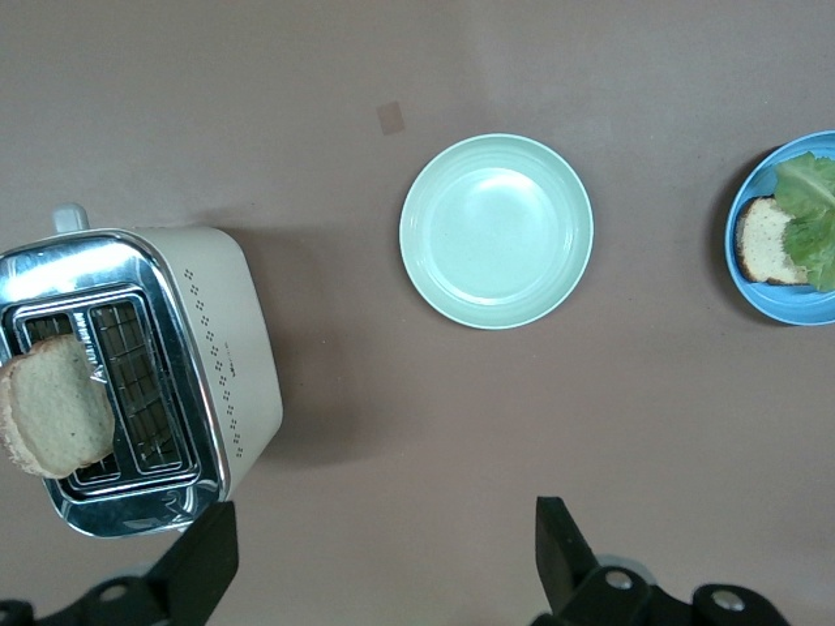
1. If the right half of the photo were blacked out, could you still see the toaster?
yes
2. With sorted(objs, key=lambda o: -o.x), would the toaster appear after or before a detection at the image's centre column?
after
